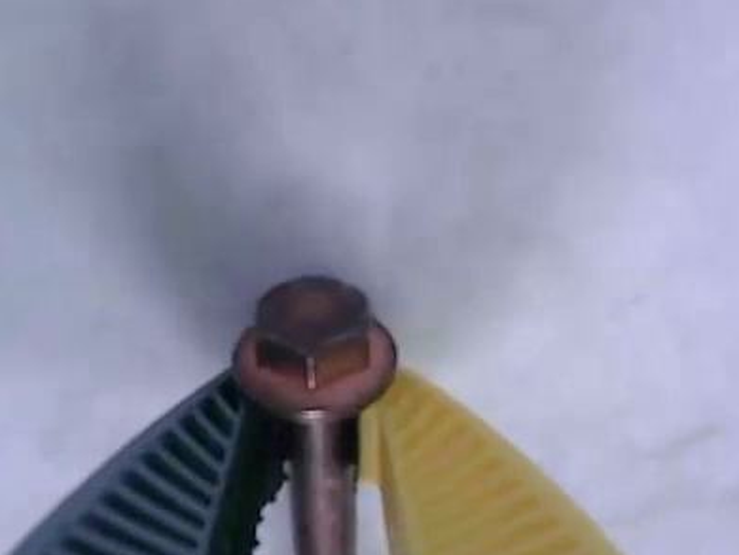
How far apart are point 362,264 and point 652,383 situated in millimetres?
44

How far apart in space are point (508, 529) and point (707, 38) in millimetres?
60

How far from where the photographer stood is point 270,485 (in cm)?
11.2

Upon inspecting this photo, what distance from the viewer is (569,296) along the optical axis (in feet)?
0.380

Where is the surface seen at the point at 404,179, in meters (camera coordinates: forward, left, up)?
(0.109, -0.004, 0.013)

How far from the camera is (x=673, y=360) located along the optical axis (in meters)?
0.120

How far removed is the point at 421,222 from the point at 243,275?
25 millimetres

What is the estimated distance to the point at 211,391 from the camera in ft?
0.369

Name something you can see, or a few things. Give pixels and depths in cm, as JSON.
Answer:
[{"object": "gripped bolt", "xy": [315, 347], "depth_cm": 10.4}]

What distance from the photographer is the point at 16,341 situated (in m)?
0.122

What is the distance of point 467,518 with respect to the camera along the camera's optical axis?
3.72 inches

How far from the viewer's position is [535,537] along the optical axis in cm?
9.1

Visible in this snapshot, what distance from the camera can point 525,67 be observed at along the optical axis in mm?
101

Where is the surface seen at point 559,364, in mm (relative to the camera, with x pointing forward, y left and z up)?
(121, -27, -12)

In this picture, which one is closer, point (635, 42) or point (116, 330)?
point (635, 42)

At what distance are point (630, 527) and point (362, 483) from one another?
41mm
